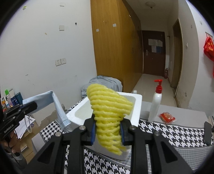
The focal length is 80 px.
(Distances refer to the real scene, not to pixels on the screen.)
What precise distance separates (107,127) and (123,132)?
0.019 meters

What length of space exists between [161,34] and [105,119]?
3.946 m

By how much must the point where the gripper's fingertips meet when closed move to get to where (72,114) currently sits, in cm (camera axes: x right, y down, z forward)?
(-9.3, 2.5, 6.8)

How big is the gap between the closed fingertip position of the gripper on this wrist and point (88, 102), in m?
0.137

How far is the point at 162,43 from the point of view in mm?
2418

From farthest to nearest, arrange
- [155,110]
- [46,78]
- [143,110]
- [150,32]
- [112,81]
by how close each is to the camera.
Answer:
[150,32] > [112,81] > [46,78] > [143,110] > [155,110]

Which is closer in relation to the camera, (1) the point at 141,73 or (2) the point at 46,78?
(2) the point at 46,78

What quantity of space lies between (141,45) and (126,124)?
11.681ft

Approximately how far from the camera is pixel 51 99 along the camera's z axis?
16.2 cm

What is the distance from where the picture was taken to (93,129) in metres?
0.077

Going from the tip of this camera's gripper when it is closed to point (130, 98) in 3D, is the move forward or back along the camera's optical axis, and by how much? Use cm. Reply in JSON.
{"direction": "forward", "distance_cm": 12.6}

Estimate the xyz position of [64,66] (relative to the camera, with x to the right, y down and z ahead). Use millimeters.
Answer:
(-617, -354, 1045)

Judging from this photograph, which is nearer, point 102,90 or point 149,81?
point 102,90

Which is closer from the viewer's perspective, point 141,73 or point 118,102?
point 118,102

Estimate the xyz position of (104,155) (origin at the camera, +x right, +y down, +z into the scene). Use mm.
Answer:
(-9, 224, 218)

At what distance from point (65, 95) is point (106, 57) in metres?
0.965

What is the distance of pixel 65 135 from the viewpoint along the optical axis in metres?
0.066

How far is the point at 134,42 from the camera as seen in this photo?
1.821 metres

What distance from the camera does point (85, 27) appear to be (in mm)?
1127

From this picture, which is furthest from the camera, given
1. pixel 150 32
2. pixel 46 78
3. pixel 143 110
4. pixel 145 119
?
pixel 150 32

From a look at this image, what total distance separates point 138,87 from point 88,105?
7.600 ft

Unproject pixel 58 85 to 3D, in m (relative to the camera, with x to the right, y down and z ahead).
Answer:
(-0.689, -0.075, 1.026)

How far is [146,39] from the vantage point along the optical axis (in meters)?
2.737

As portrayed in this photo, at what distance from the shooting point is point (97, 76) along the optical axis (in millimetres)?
1724

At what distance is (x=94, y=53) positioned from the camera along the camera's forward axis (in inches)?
59.12

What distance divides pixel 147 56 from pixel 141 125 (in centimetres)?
361.1

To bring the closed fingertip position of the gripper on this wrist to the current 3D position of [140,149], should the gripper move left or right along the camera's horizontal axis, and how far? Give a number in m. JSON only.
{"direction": "right", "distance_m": 0.024}
